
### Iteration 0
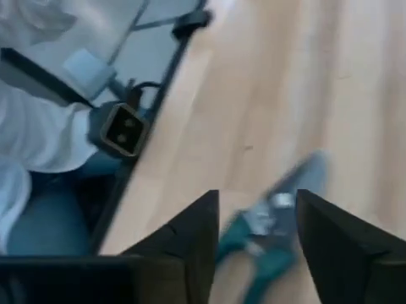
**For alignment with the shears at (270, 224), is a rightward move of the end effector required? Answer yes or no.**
Yes

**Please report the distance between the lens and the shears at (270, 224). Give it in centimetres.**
About 18.4 cm


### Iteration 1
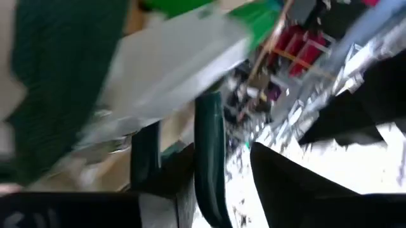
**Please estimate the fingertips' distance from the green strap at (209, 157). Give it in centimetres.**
About 3.1 cm

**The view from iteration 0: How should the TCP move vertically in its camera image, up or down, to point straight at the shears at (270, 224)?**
Down

